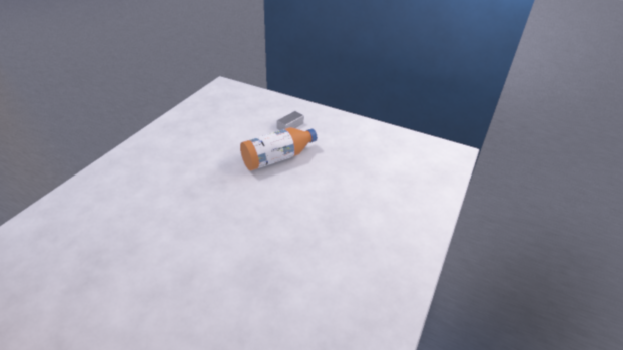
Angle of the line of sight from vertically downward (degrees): 49
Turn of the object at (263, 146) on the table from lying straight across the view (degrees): 31
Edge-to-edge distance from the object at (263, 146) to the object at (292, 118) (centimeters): 4.4
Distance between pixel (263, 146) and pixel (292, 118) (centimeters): 16.8
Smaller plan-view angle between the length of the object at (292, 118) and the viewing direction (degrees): 41
